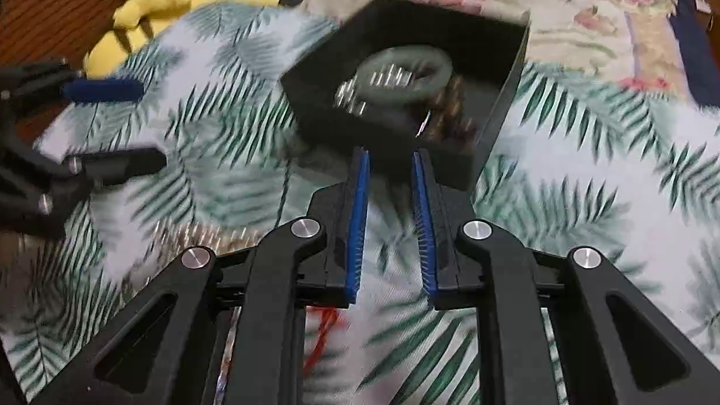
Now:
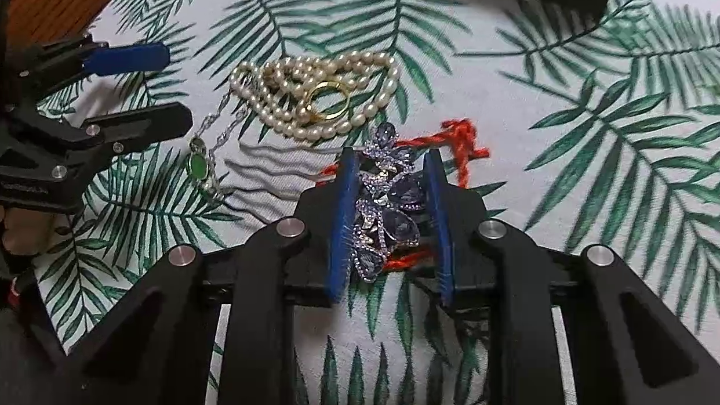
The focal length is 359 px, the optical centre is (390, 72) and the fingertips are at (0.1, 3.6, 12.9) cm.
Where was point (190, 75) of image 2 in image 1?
[124, 220]
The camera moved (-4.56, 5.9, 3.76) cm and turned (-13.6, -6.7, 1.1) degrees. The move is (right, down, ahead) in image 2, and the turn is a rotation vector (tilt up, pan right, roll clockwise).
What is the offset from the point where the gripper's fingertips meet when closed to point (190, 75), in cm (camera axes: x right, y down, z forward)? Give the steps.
Same point in image 1: (124, 220)
Lens distortion: too large to triangulate
Depth by eye ~ 19.6 cm
Right of the camera ~ -12.3 cm
Down from the camera ~ 0.2 cm
From the fingertips = (right, down, depth) - fingertips = (-12.3, 0.2, 19.6) - (0.1, 3.6, 12.9) = (-12.4, -3.4, 6.7) cm
Between the fingers? no
